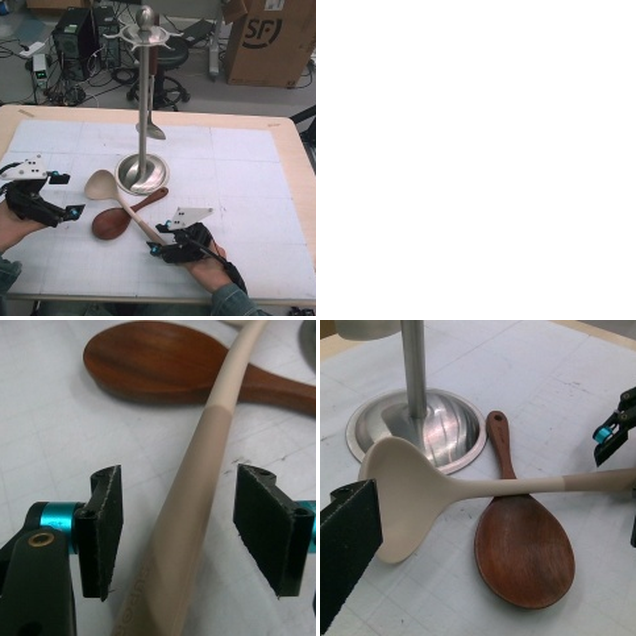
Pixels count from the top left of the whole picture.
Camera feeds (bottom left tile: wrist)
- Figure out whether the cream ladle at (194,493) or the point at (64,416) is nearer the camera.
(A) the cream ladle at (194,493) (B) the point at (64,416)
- (A)
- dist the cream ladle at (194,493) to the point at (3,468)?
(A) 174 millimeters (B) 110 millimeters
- (B)
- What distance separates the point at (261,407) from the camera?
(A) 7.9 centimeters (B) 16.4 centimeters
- (B)
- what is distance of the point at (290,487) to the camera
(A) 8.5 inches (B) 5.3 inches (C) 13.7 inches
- (B)
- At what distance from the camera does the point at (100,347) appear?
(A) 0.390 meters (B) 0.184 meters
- (B)
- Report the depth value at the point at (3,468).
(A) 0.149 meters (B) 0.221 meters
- (A)
